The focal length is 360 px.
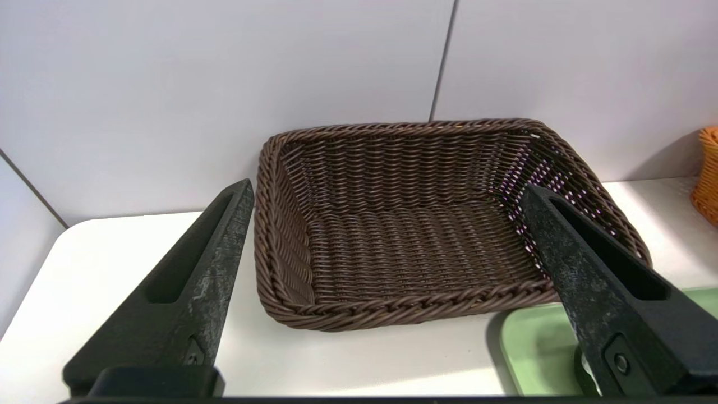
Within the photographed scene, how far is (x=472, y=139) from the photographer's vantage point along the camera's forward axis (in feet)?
1.227

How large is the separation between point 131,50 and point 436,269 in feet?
1.071

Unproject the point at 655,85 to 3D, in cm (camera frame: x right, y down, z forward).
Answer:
(31.1, -12.5, 37.4)

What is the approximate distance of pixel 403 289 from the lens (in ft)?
1.127

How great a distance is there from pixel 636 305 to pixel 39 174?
46.9 cm

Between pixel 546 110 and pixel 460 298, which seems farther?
pixel 546 110

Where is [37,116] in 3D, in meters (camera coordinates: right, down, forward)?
(-0.279, -0.076, 0.312)

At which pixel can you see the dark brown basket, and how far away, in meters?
(415, 235), 0.387 meters

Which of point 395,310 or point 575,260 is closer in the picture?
point 575,260

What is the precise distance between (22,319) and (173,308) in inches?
14.75

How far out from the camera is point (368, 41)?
0.994ft

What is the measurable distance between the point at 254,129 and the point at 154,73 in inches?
3.68

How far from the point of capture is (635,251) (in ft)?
0.895

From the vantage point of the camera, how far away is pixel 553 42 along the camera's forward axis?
1.066ft

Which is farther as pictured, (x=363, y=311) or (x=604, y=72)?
(x=604, y=72)

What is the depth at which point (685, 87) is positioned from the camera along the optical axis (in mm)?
382

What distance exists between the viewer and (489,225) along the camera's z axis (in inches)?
15.77

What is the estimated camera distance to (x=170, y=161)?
363 millimetres
